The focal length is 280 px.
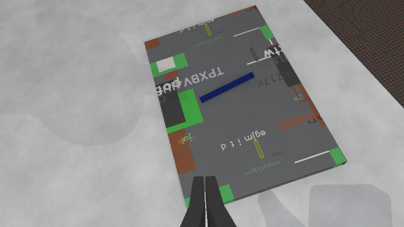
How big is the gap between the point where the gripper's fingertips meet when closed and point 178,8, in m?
0.335

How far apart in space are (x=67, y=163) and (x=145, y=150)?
91 mm

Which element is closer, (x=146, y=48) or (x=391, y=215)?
(x=391, y=215)

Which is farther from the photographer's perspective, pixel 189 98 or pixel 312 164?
pixel 189 98

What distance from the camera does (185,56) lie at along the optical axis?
356 millimetres

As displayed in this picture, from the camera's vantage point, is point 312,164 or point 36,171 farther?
point 36,171

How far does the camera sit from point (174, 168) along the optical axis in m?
0.300

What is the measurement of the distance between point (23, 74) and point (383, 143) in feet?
1.495

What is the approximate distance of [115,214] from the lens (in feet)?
0.942

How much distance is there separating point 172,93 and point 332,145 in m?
0.181

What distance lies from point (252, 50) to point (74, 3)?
308 mm

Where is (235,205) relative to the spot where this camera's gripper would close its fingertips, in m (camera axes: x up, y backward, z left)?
(-0.052, -0.132, -0.031)

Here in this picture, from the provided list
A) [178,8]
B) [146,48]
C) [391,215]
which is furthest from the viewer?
[178,8]

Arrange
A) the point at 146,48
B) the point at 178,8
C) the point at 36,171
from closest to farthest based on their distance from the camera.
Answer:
the point at 36,171 → the point at 146,48 → the point at 178,8

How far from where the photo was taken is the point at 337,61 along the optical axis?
33.1 cm

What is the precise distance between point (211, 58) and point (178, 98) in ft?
0.221

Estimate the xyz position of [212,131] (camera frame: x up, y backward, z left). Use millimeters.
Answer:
(-20, -302, -11)

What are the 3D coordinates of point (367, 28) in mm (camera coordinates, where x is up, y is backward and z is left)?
(446, -1492, -870)

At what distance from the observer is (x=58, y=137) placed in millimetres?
342

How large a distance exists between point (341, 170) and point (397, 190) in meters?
0.047

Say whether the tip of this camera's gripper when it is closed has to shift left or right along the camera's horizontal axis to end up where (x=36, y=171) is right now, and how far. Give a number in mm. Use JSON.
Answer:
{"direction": "left", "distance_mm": 190}

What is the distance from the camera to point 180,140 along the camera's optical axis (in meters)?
0.303

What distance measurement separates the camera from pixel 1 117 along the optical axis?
1.212 ft

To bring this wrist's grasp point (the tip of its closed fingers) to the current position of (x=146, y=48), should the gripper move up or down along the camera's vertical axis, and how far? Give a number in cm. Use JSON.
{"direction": "up", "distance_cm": 12.3}

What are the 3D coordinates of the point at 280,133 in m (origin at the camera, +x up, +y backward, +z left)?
(-0.021, -0.289, -0.081)

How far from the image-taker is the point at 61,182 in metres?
0.313

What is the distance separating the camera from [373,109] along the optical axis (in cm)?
29.7
